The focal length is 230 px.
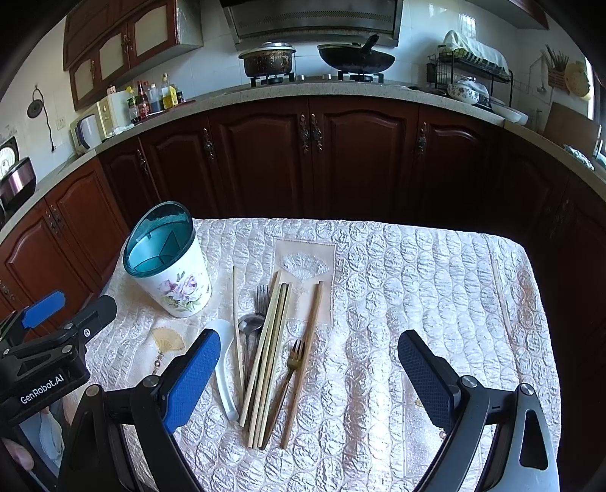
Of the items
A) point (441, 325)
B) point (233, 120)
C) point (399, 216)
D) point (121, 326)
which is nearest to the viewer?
point (441, 325)

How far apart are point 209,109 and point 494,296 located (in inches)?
39.84

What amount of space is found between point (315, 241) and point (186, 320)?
24.1 centimetres

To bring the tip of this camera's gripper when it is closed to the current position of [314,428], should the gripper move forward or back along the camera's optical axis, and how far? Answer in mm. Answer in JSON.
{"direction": "forward", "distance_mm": 82}

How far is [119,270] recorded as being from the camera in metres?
0.378

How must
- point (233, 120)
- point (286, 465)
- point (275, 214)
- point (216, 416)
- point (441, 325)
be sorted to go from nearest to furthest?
point (286, 465)
point (216, 416)
point (441, 325)
point (233, 120)
point (275, 214)

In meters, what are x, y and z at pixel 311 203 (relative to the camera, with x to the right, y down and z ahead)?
(0.030, -0.281, 0.977)

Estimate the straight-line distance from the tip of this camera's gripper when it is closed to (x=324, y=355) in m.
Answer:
0.164

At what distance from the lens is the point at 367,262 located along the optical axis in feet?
1.145

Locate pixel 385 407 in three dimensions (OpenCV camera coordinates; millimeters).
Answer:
(91, 155, 218)

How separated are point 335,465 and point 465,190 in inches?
41.58

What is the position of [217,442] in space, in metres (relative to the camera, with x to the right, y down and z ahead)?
(-0.099, 0.197, 0.199)

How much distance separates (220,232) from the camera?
15.62 inches

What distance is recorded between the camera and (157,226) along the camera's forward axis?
312 mm

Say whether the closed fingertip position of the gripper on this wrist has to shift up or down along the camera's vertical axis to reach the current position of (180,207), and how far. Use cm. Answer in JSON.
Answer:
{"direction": "up", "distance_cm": 12.6}

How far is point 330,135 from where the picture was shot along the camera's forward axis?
29.44 inches

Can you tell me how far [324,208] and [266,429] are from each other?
901 millimetres

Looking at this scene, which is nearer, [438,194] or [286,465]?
[286,465]

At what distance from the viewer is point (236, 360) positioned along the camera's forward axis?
0.274 m

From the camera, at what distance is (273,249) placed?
378 millimetres

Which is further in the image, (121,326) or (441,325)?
(121,326)

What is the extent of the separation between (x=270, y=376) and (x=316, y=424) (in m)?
0.079

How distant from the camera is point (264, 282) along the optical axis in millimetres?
362

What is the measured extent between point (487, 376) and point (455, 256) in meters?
0.199

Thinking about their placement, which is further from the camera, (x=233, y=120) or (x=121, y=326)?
(x=233, y=120)

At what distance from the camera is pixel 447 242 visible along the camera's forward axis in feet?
1.104

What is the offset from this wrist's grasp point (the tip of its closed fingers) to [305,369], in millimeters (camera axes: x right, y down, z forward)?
(0, 84, 134)
